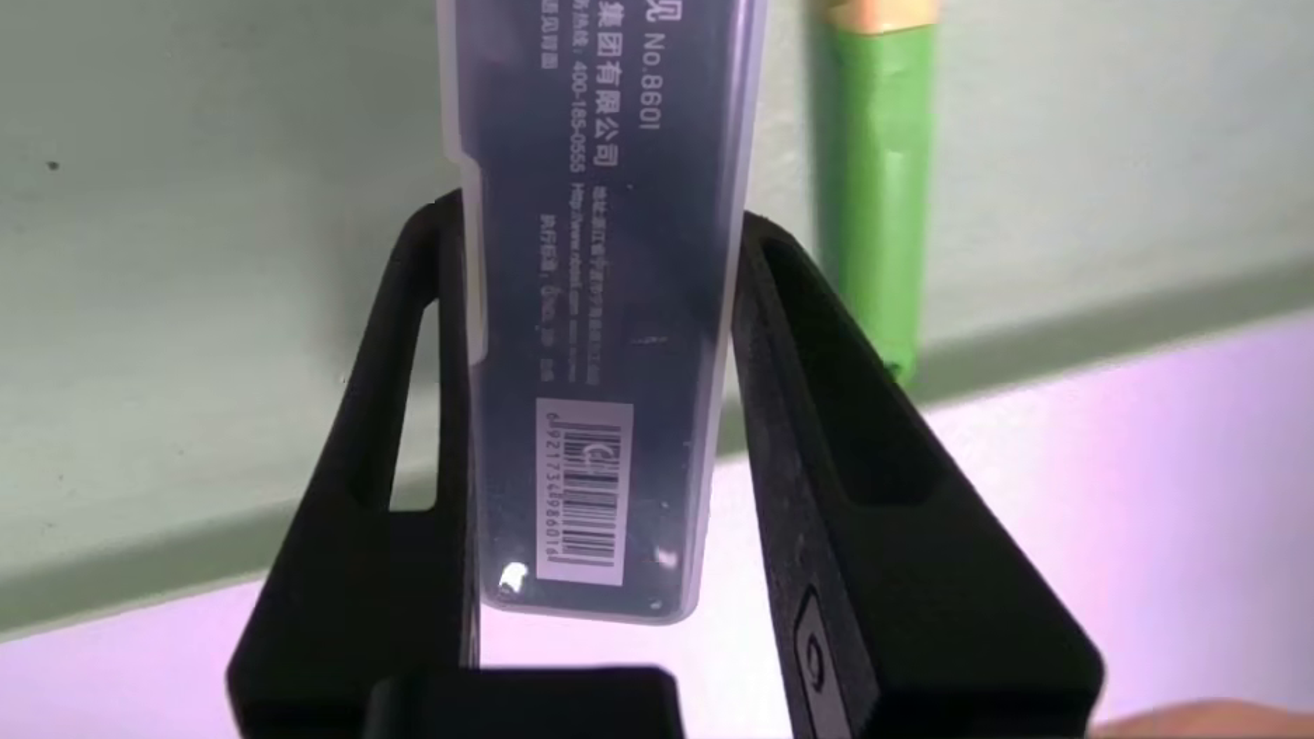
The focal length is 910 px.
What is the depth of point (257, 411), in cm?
17.6
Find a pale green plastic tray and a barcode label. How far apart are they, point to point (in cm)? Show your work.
Pale green plastic tray: at (35, 152), depth: about 15.0 cm
Barcode label: at (584, 429), depth: about 14.3 cm
Difference in the image plane: about 10.1 cm
Depth difference = 15.0 - 14.3 = 0.7 cm
Straight-line distance = sqrt(difference in the image plane^2 + depth difference^2) = sqrt(10.1^2 + 0.7^2) = 10.1 cm
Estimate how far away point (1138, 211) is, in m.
0.187
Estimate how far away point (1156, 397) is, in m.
0.212
